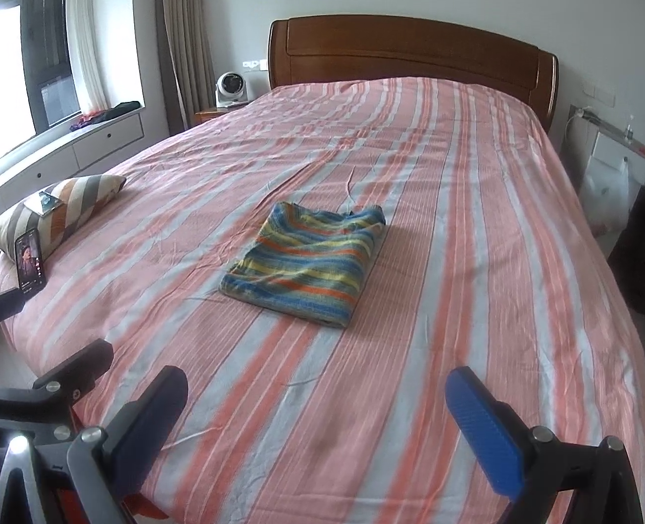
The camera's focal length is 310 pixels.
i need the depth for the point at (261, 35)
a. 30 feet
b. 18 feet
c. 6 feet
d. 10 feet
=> c
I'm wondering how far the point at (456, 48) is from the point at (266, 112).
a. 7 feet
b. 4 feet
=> b
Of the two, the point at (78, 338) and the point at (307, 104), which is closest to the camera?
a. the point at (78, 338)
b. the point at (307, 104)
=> a
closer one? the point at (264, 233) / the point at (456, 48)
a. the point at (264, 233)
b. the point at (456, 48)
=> a
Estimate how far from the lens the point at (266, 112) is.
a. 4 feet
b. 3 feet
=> a
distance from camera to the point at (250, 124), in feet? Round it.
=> 4 feet
